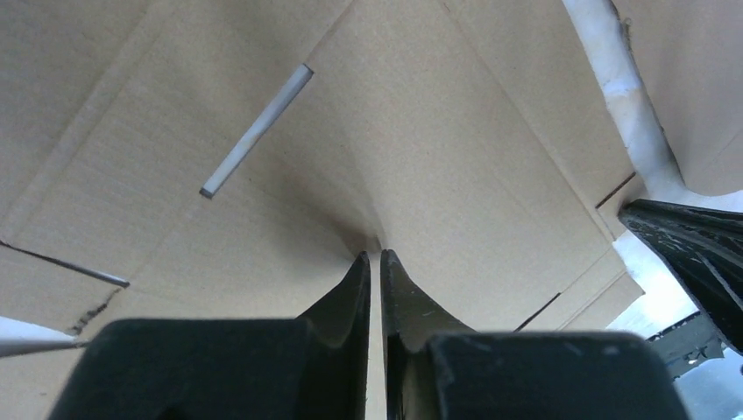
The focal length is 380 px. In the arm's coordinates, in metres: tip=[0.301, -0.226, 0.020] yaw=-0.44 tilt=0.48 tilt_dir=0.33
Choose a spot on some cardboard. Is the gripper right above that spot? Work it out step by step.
Cardboard: pixel (442, 155)
Where the gripper would land: (373, 252)
Gap right in the image ≈ 0.026 m
Gap up in the image ≈ 0.039 m
Image right, in the arm's axes = (cos(yaw), sin(yaw)) = (cos(-0.44), sin(-0.44)) = (0.905, -0.426)
Image up, in the arm's axes = (-sin(yaw), cos(yaw)) = (0.426, 0.905)
Move = gap right * image right + gap up * image up = 0.026 * (0.905, -0.426) + 0.039 * (0.426, 0.905) = (0.040, 0.024) m
Target = tip + move = (0.301, -0.226) + (0.040, 0.024) = (0.341, -0.202) m
Distance to move = sqrt(0.040^2 + 0.024^2) = 0.047 m
Lined up (within 0.02 m)? 0.047 >= 0.02, so no
